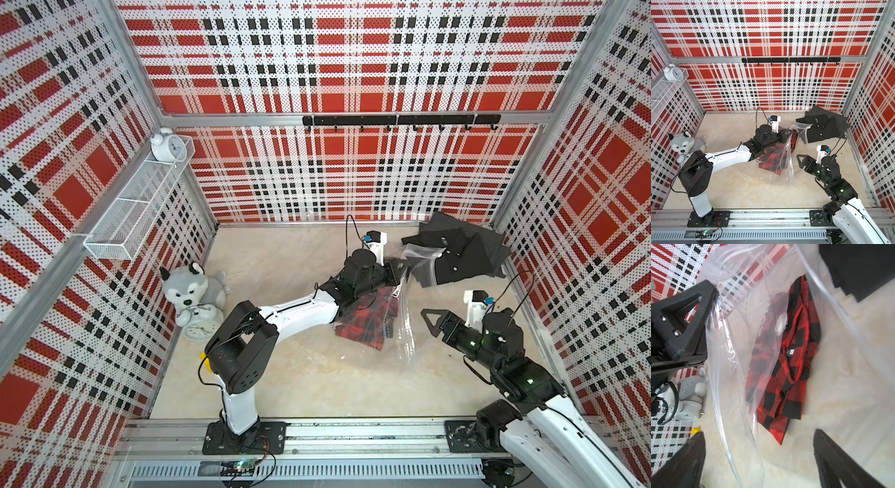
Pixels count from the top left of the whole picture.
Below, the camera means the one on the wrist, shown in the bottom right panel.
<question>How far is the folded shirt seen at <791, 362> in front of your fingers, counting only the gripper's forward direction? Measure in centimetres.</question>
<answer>20.2 centimetres</answer>
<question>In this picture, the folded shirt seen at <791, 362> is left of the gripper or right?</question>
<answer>right</answer>
